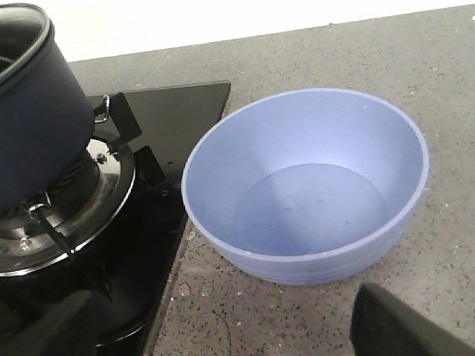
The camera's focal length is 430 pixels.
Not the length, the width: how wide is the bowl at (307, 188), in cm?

~13.9 cm

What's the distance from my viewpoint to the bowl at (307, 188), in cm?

~32.5 cm

